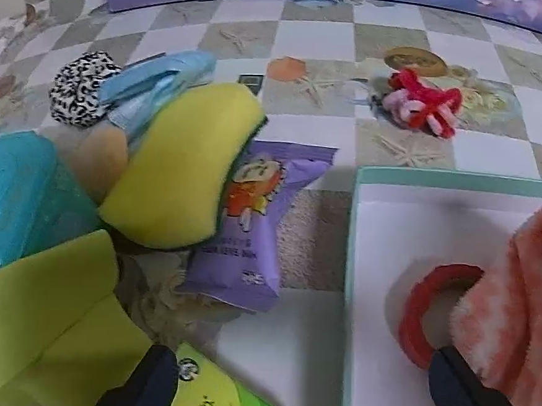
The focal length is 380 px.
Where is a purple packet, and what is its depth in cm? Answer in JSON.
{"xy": [253, 228], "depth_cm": 17.3}
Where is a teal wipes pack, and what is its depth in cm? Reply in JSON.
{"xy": [5, 209], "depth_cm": 12.4}
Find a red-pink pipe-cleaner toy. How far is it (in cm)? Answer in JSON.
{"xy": [420, 104], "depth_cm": 22.3}
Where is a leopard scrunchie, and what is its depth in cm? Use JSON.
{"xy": [80, 88], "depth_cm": 22.5}
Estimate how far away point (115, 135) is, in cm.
21.0
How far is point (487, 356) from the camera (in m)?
0.14
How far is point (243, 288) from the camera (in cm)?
17.7
